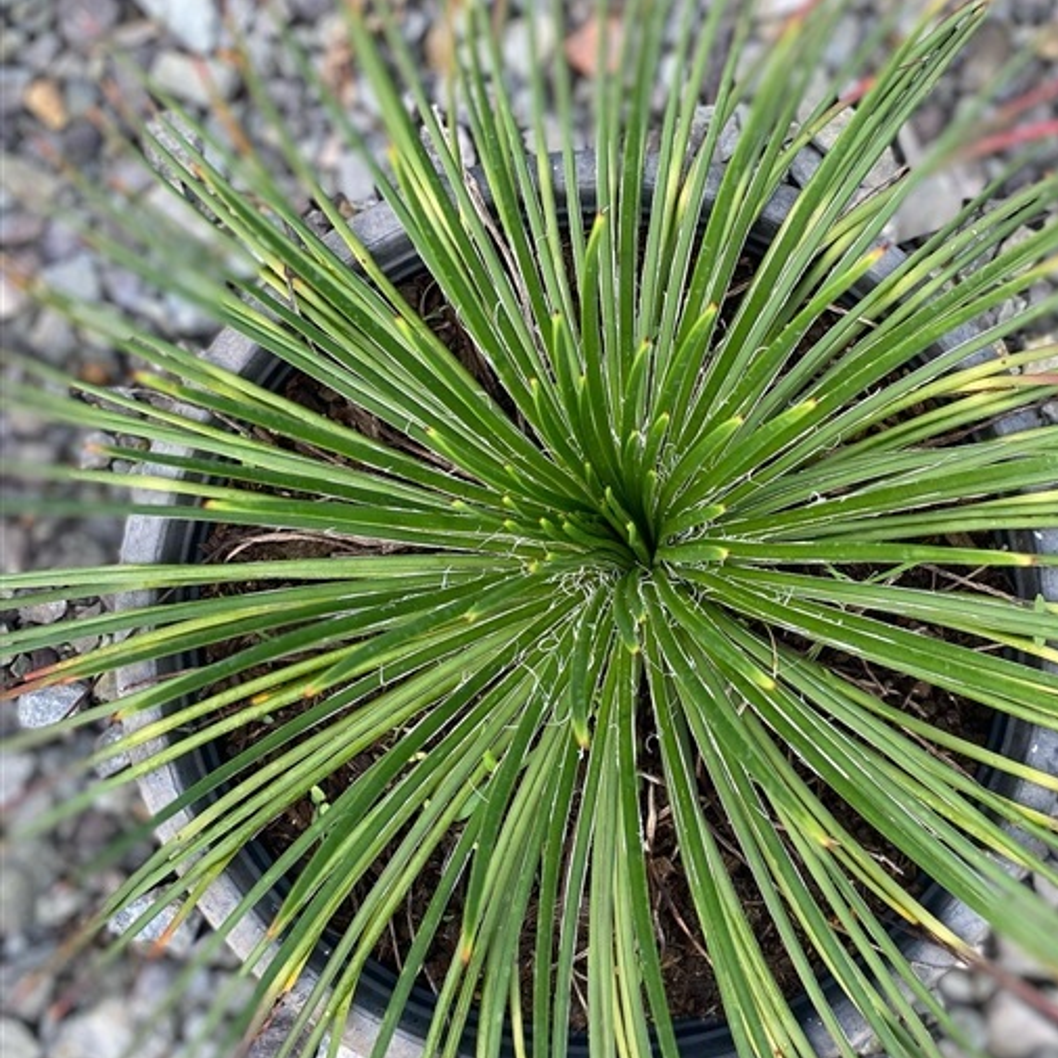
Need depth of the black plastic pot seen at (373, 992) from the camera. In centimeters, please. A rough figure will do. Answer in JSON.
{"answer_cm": 58}
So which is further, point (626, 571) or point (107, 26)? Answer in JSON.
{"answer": "point (107, 26)"}
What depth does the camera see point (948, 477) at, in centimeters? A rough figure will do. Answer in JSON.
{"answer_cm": 53}
